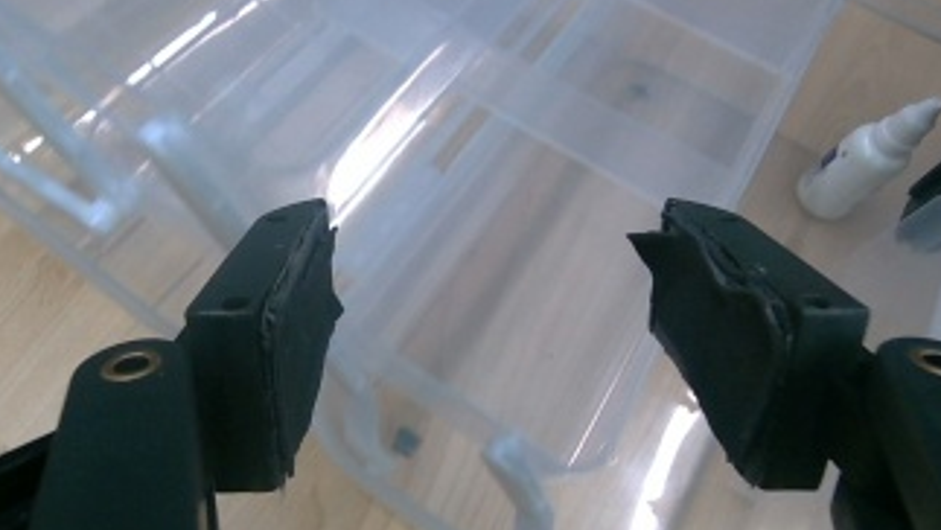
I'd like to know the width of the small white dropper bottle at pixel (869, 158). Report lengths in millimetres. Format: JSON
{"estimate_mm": 30}

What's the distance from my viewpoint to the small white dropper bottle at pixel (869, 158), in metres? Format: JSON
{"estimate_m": 0.310}

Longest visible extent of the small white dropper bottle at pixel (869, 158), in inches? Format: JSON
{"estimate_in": 3.2}

